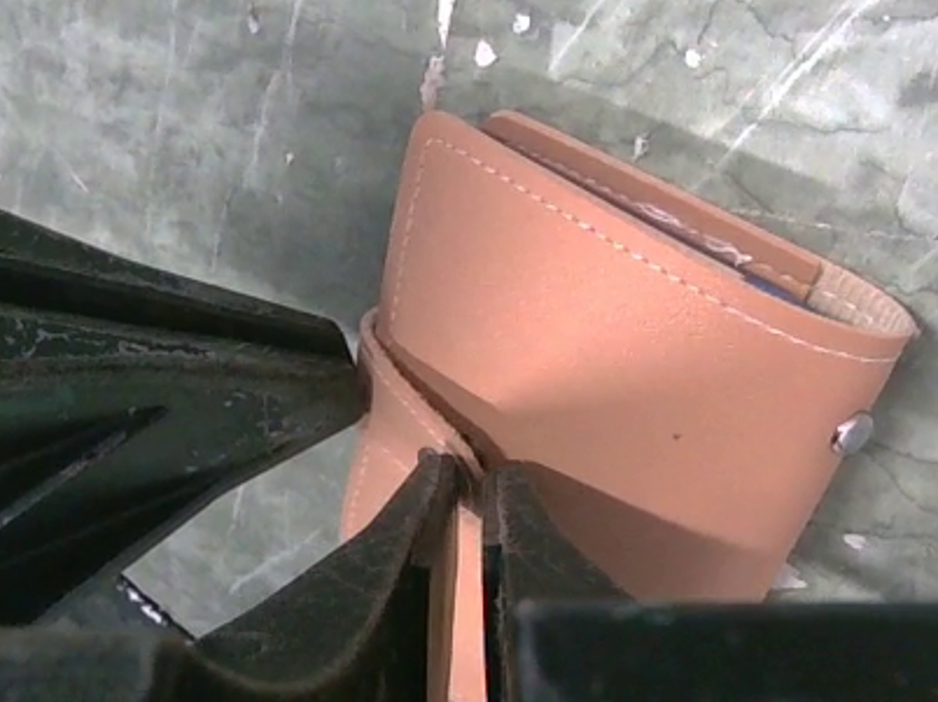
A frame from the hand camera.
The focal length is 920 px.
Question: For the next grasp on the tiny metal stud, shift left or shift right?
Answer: right

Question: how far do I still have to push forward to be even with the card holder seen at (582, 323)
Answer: 0.6 centimetres

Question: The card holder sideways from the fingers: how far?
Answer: right: 1.3 centimetres

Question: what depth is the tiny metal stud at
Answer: 12.0 centimetres

